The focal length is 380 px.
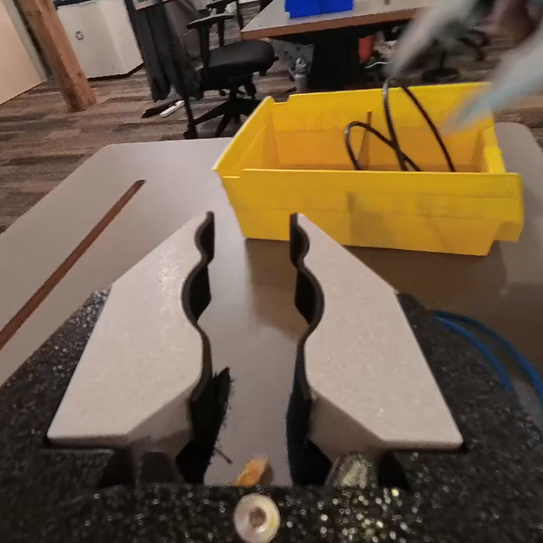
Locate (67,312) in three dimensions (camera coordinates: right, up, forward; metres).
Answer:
(-0.229, -0.044, 0.417)

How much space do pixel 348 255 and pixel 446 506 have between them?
2.50 inches

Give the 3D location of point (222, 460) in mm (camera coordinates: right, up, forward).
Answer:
(-37, -136, 283)

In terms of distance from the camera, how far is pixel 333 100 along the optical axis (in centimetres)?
50.9

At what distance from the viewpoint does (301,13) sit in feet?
5.185

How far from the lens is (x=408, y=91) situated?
0.463 meters

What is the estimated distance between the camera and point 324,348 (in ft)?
0.262

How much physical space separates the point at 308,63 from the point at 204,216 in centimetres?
271.6

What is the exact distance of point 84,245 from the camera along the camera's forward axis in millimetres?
508

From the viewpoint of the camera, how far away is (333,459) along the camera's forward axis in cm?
7.7

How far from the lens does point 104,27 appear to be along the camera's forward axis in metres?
3.676

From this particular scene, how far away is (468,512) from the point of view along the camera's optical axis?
0.186 feet

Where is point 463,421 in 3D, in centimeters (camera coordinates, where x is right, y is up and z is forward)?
(3.2, -2.5, 6.8)

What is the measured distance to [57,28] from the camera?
2.939 m
